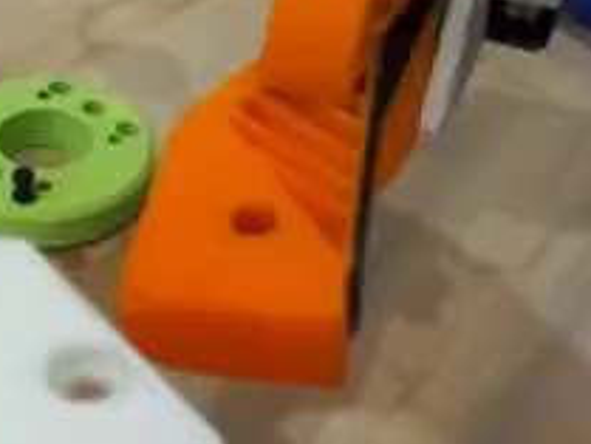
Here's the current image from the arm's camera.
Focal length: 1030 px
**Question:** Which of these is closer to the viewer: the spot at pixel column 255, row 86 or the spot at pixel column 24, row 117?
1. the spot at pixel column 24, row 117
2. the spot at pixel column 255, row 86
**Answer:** 2

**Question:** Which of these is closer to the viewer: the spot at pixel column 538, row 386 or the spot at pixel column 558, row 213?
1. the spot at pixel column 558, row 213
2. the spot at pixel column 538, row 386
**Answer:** 2

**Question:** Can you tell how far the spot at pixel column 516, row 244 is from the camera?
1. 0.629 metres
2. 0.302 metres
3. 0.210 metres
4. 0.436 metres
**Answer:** 4

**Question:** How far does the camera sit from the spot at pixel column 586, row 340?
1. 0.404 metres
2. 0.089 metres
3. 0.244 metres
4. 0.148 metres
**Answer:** 1

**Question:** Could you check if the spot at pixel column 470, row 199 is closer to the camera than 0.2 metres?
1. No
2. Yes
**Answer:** 1

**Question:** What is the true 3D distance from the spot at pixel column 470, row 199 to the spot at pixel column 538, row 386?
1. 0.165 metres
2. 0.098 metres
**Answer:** 2

